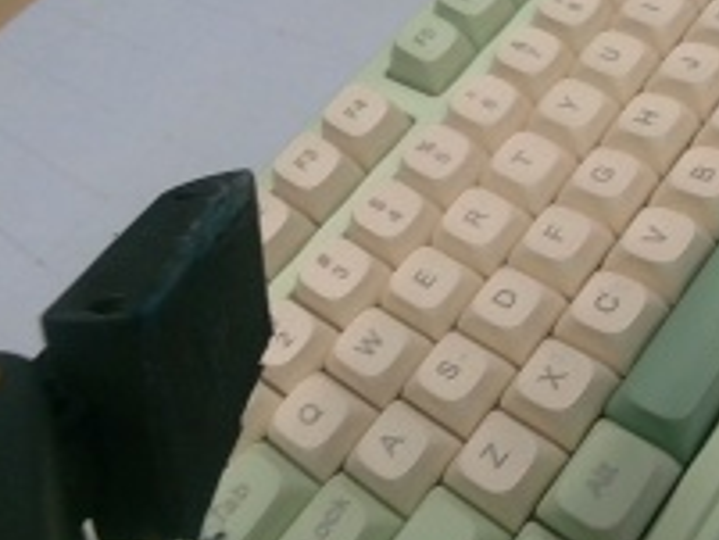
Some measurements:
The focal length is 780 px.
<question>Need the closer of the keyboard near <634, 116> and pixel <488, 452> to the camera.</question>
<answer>pixel <488, 452></answer>
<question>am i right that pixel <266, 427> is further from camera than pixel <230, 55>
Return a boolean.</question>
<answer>False</answer>
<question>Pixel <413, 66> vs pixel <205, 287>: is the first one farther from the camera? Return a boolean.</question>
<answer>True</answer>
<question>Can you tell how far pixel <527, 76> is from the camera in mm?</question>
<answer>190</answer>
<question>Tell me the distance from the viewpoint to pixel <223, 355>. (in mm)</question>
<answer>96</answer>
